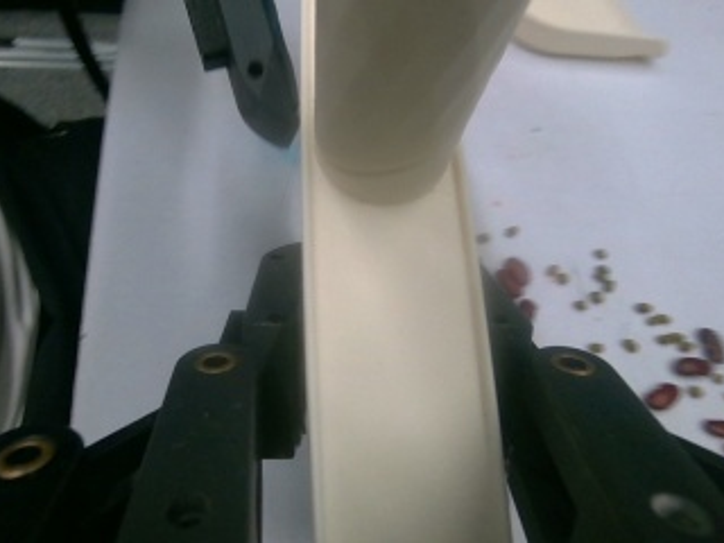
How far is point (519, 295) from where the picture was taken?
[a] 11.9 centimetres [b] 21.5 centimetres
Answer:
b
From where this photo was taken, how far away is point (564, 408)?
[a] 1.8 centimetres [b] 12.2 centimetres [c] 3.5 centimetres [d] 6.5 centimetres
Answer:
d
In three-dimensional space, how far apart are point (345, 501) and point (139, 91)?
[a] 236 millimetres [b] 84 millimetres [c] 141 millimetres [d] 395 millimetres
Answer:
a
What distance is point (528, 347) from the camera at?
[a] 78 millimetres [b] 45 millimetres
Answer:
a
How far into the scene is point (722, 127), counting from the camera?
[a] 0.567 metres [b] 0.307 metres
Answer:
b
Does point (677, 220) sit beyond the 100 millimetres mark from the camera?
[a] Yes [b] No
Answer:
a
